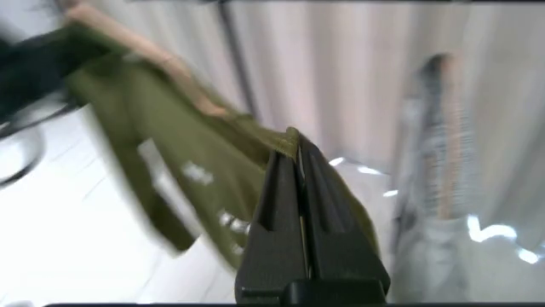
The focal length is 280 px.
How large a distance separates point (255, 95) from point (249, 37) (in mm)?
378

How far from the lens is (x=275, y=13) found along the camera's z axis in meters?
1.284

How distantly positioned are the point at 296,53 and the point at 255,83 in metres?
0.402

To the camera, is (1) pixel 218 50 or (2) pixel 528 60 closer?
(2) pixel 528 60

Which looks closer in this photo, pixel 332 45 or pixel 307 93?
pixel 332 45

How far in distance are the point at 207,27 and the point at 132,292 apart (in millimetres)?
1474

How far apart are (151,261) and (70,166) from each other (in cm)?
130.3

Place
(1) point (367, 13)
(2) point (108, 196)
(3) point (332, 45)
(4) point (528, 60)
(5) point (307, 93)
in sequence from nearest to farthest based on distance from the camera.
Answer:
(4) point (528, 60) → (1) point (367, 13) → (3) point (332, 45) → (5) point (307, 93) → (2) point (108, 196)

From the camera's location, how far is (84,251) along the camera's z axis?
5.006 feet

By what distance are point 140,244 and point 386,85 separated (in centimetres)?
149.3

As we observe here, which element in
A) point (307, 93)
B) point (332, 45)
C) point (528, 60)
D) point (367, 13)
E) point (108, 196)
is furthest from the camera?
point (108, 196)

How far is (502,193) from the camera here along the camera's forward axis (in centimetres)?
103.3

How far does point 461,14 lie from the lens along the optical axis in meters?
0.827

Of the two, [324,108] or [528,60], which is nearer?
[528,60]

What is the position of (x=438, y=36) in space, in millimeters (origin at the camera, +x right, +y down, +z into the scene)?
(558, -392, 913)

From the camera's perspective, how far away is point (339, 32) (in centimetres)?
116.1

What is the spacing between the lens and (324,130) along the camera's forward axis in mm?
1532

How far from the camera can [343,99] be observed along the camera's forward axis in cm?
138.8

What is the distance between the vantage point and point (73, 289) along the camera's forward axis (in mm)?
1359

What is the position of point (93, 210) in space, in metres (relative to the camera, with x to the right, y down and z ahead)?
(-1.162, 0.368, 1.766)

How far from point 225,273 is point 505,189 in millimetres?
1205

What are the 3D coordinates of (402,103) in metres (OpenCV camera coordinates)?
(0.543, -0.208, 1.144)

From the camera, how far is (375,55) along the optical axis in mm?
1112
